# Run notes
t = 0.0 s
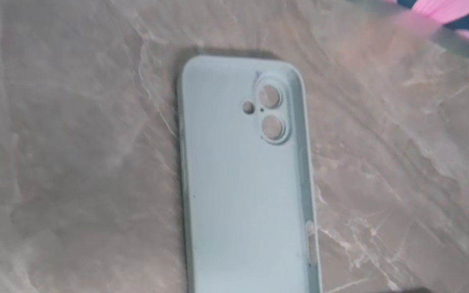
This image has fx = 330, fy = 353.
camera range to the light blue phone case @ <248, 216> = 19.0 cm.
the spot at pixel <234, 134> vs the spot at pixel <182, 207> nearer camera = The spot at pixel <182, 207>.
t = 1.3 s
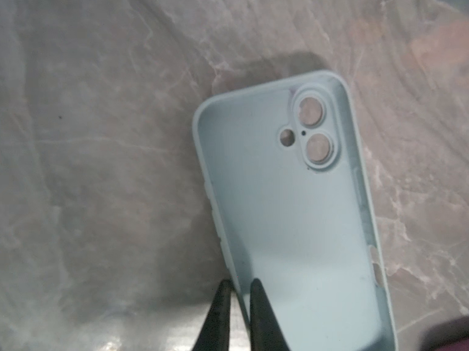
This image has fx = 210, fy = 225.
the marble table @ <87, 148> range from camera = 8.7 cm.
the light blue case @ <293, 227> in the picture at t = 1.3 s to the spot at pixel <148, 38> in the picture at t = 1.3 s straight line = 10.6 cm.
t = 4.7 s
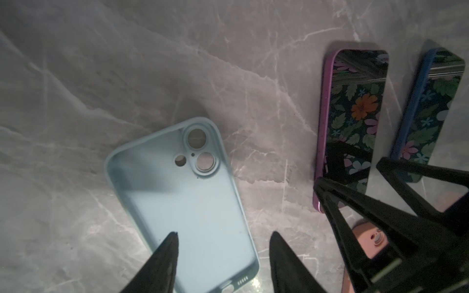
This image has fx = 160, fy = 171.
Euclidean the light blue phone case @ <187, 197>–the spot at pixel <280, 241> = 7.3 cm.
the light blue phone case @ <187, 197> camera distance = 12.7 cm.
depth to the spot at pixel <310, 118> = 15.1 cm.
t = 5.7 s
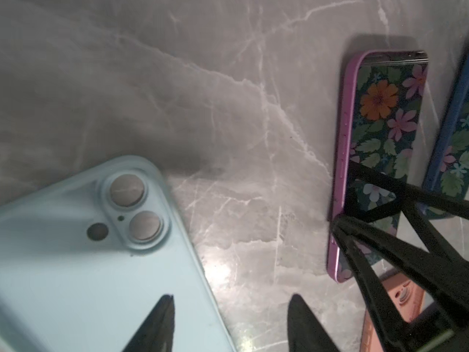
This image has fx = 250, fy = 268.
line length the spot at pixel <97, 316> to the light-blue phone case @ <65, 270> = 2.8 cm.
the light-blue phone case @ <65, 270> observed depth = 10.2 cm.
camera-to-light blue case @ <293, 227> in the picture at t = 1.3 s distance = 10.2 cm.
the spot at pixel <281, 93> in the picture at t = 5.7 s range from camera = 12.7 cm.
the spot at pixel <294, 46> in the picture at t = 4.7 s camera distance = 13.1 cm.
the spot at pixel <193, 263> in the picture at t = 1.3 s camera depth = 9.6 cm.
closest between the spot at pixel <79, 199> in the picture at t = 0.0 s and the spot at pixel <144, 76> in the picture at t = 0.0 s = The spot at pixel <79, 199> in the picture at t = 0.0 s.
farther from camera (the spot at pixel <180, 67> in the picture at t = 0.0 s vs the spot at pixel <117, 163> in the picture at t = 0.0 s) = The spot at pixel <180, 67> in the picture at t = 0.0 s.
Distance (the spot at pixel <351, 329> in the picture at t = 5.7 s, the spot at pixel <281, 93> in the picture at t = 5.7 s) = 21.4 cm.
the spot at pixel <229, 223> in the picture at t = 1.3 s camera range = 9.6 cm.
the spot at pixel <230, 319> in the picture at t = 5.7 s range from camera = 15.3 cm.
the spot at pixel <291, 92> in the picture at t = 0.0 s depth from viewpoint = 22.8 cm.
